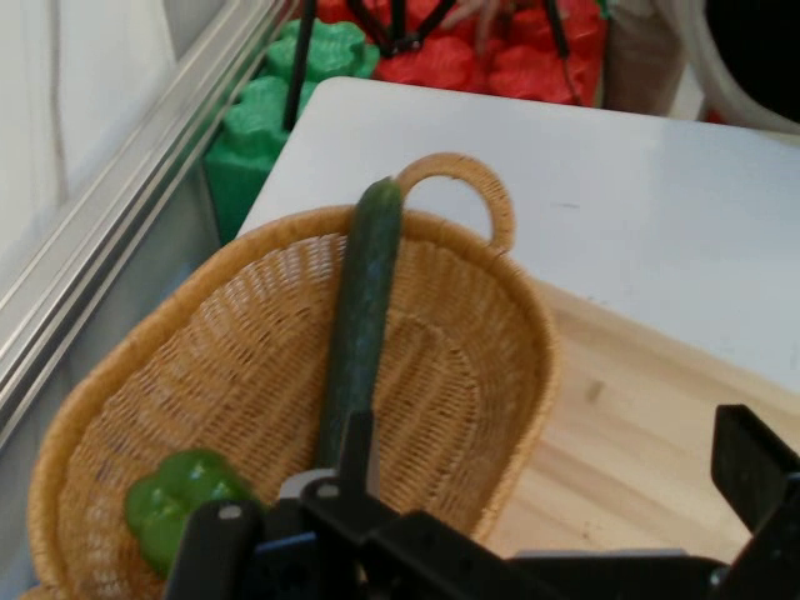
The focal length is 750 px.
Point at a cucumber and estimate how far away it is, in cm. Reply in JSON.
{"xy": [376, 230], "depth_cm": 53.6}
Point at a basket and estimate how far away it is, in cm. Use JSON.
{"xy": [220, 371], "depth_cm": 54.9}
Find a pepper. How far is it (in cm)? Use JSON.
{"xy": [193, 478], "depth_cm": 41.0}
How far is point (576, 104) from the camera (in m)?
0.932
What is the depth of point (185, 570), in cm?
10.6
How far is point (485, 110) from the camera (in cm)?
82.5
